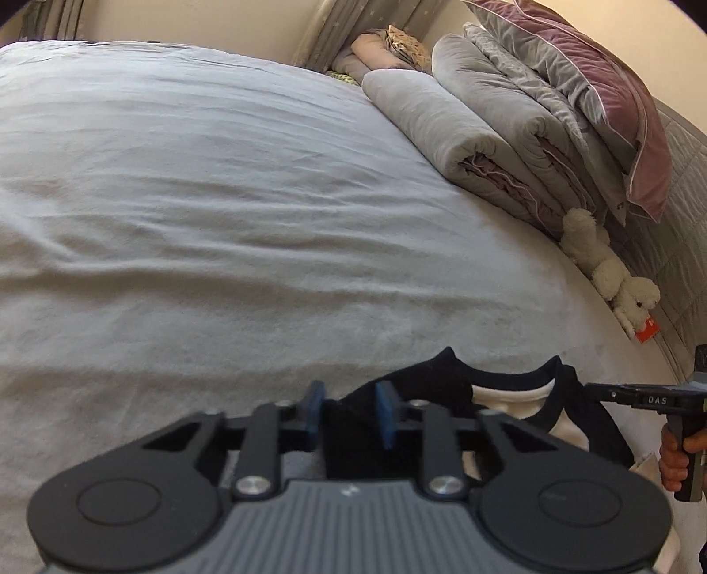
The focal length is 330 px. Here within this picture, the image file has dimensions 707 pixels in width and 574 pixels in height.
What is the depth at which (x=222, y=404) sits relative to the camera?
0.449ft

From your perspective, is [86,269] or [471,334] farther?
[471,334]

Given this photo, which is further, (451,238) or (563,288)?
(563,288)

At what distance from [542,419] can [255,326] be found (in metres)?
0.21

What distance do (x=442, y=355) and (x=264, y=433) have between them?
0.15 metres

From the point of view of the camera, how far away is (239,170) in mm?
278

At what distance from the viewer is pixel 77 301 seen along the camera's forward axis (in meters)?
0.13

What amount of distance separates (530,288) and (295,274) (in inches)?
12.31

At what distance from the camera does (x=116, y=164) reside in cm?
21.1

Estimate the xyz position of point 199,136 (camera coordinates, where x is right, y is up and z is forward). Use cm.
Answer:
(-16.3, 18.9, 29.6)

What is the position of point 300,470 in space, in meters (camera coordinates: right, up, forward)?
(-0.021, -0.069, 0.129)

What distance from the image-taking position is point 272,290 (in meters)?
0.20

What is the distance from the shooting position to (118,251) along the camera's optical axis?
0.524 ft

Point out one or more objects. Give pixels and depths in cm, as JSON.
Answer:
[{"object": "folded quilt", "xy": [464, 137], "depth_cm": 49.1}]

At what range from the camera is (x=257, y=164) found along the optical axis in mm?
297

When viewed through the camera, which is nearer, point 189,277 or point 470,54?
point 189,277

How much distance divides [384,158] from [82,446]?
511 mm

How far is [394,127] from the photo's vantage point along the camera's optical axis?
696 millimetres
